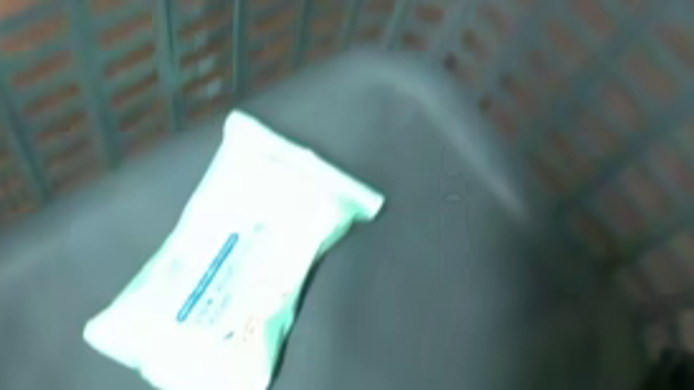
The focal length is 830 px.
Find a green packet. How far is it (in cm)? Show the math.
Location: (196, 325)
Edges: (160, 386), (305, 148)
Size in the image = √((305 − 160)² + (386 − 148)²) = 279 px
Physical size ≈ 12.8 cm
Depth = focal length × physical size / size in the image = 830 × 12.8 / 279 = 38.1 cm
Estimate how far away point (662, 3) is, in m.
0.307
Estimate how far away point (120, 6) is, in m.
0.311
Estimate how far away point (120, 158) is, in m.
0.401
